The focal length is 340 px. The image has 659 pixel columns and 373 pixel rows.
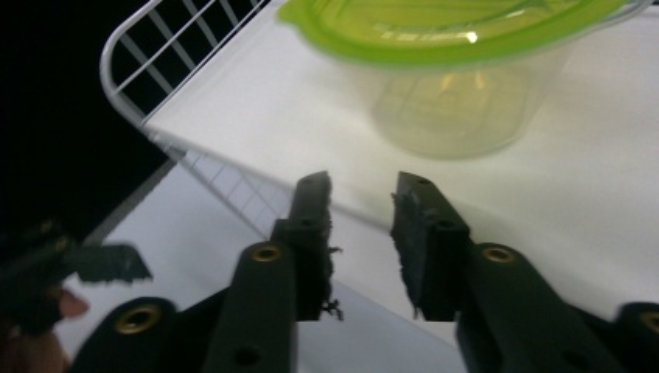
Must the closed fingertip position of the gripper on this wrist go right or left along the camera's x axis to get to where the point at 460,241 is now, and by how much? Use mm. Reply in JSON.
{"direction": "right", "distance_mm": 20}

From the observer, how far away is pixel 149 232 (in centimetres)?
44.6

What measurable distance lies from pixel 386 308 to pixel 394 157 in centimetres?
18.5

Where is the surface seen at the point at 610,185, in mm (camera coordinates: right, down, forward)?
(95, 0, 113)

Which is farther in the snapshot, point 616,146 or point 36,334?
point 36,334

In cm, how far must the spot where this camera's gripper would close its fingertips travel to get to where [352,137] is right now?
6.5

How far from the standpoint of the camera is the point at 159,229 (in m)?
0.445

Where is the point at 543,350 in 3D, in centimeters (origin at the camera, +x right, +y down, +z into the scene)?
(3.0, 2.3, 4.7)

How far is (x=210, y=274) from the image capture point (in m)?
0.383

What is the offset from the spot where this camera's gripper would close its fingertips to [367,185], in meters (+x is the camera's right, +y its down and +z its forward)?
(0.008, -0.007, 0.038)

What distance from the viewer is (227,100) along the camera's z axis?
0.696 ft

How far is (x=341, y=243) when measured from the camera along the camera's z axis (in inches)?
13.49

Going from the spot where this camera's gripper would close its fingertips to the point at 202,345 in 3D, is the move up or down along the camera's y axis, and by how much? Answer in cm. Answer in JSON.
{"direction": "down", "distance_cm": 2.3}

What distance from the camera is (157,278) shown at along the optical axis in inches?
15.79

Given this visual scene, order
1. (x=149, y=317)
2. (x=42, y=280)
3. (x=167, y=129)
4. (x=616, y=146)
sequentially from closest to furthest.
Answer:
(x=149, y=317) → (x=616, y=146) → (x=42, y=280) → (x=167, y=129)

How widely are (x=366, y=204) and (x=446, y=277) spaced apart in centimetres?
6.8

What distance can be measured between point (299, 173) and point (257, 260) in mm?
95

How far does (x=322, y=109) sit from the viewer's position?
0.185m

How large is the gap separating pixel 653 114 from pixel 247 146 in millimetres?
177

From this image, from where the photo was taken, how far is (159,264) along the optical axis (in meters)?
0.411

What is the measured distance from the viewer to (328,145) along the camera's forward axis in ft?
0.555

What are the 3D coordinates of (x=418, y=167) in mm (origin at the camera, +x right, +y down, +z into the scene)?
(39, -8, 145)

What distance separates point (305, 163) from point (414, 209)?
8.8cm

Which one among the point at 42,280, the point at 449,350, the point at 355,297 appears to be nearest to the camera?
the point at 42,280

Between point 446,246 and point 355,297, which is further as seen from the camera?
point 355,297

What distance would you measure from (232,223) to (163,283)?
10.4 centimetres

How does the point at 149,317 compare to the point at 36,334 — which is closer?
the point at 149,317
